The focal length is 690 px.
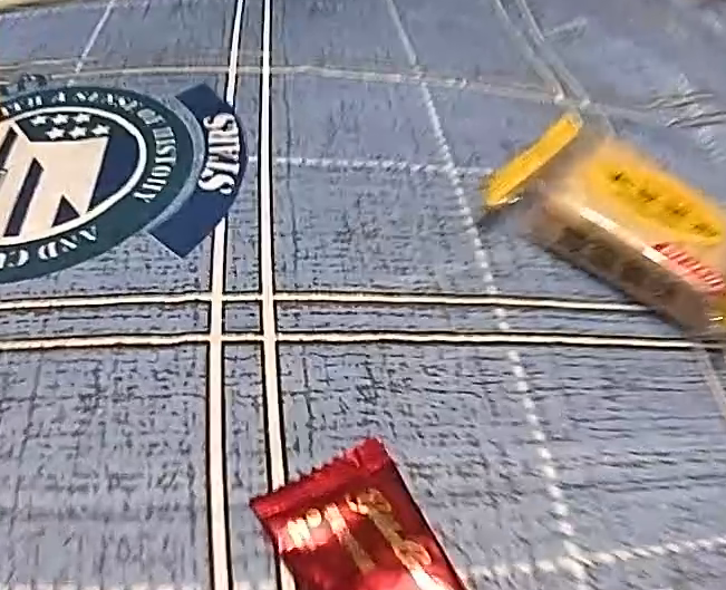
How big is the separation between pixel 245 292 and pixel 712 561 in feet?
0.499

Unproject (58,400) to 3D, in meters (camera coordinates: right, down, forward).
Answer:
(-0.079, 0.024, 0.164)

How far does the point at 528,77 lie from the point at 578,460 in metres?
0.224

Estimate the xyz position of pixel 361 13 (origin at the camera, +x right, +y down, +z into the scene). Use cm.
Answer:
(-0.3, -15.6, 35.7)

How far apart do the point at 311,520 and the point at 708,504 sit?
11.2 centimetres

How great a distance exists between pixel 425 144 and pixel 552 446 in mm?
140

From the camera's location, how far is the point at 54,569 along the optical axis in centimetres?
13.3

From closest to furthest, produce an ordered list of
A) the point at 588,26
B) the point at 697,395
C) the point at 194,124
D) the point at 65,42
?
the point at 697,395, the point at 194,124, the point at 65,42, the point at 588,26

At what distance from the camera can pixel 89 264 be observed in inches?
7.85

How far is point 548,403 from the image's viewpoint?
18.7cm

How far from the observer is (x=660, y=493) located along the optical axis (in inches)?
6.70

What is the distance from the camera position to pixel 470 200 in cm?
24.8

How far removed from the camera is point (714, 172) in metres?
0.306

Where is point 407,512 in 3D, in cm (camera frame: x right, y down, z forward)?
(1.0, 4.9, 14.9)

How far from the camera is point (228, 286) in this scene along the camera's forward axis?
20.0 centimetres

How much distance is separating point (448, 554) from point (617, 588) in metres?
0.044

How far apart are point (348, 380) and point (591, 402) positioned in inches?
2.79

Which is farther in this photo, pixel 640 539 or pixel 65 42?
pixel 65 42

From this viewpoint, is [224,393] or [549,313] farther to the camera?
[549,313]

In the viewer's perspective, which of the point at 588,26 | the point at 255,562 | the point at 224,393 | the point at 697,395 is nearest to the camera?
the point at 255,562

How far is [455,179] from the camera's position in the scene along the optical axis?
25.6 centimetres

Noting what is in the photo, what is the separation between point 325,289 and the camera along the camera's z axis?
0.205 meters

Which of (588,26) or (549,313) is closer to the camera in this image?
(549,313)
